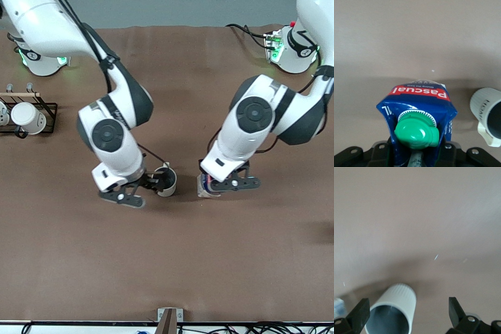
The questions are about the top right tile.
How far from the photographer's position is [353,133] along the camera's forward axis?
0.371 m

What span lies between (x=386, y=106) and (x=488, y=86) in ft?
0.946

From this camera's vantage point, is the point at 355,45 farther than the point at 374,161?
Yes

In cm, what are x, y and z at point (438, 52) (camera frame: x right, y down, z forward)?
(4.5, -6.8, 33.0)

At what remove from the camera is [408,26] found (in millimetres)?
323

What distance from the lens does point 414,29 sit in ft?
1.062

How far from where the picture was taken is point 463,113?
352 mm

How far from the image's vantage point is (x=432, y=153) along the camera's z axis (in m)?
0.123

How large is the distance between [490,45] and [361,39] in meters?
0.279

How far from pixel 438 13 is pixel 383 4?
115 millimetres

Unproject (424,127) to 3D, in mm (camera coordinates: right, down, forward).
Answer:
(6, 32, 113)

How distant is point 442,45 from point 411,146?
0.252 meters

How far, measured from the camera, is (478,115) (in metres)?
0.292

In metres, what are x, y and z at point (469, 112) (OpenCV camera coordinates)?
(0.122, 0.067, 0.352)

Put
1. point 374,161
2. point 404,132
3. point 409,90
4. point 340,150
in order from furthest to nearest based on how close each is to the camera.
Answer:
1. point 340,150
2. point 409,90
3. point 404,132
4. point 374,161

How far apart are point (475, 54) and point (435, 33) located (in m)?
0.101

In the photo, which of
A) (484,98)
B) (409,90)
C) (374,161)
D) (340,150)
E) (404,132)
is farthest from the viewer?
(340,150)

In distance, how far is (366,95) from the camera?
0.353 meters

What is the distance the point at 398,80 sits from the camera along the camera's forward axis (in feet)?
1.129

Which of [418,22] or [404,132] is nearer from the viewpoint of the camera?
[404,132]

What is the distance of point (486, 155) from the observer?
0.337 feet

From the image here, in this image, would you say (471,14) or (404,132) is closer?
(404,132)

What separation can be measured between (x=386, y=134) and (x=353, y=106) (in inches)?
3.99
